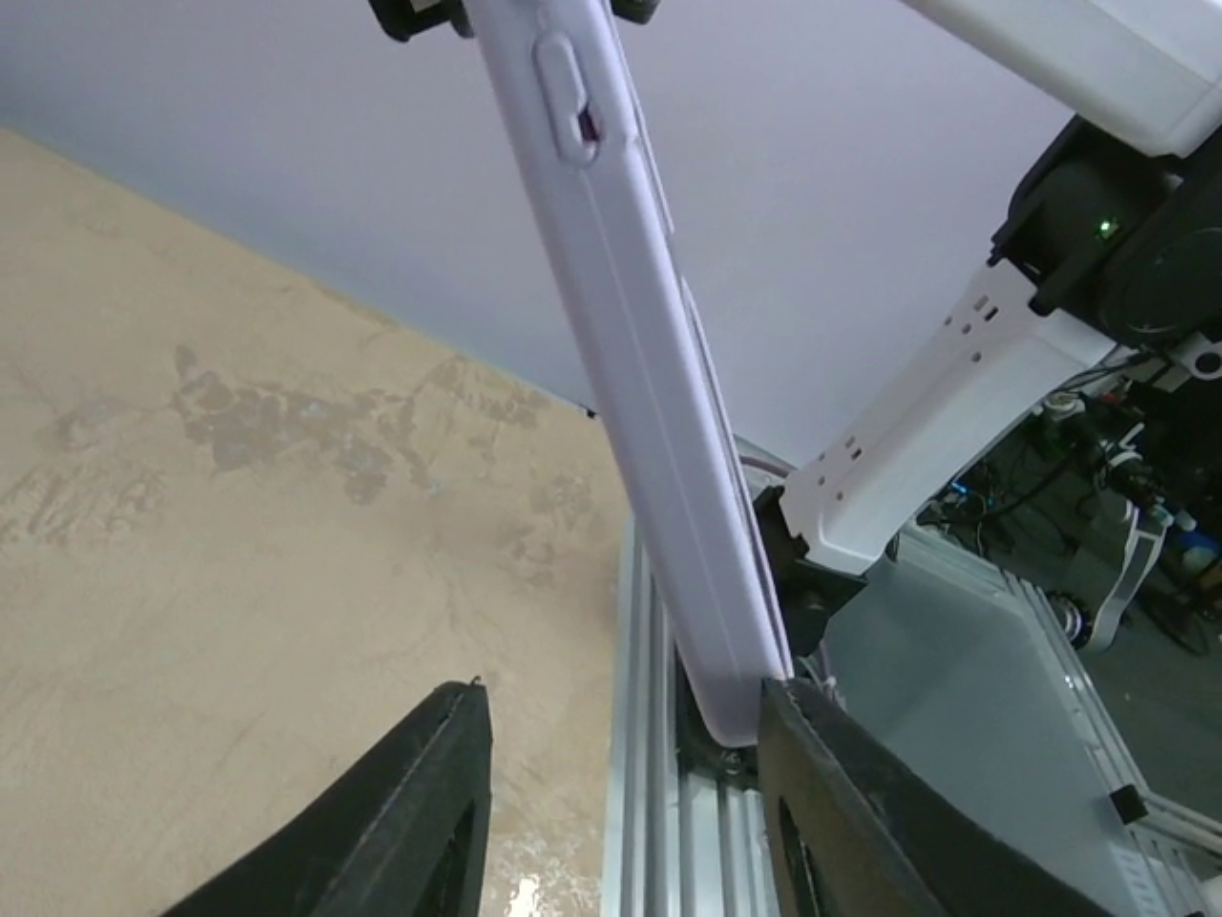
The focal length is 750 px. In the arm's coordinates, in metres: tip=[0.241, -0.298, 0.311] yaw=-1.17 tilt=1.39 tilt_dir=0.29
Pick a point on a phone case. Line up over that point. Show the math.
Phone case: at (640, 363)
Where the gripper would land: (623, 725)
Error right in the picture ~ -0.020 m (measured in the arm's xy plane; from this camera angle, the point appears right of the landing spot)
Error up in the picture ~ 0.012 m
Picture right, in the arm's axes = (cos(yaw), sin(yaw)) = (cos(-1.17), sin(-1.17)) = (0.390, -0.921)
Picture up, in the arm's axes = (-sin(yaw), cos(yaw)) = (0.921, 0.390)
Move = error right * picture right + error up * picture up = -0.020 * (0.390, -0.921) + 0.012 * (0.921, 0.390) = (0.003, 0.023) m
Goal = tip + move = (0.241, -0.298) + (0.003, 0.023) = (0.244, -0.275) m
Distance to move = sqrt(0.003**2 + 0.023**2) = 0.023 m
Lined up before moving (within 0.02 m)? 0.023 >= 0.02, so no
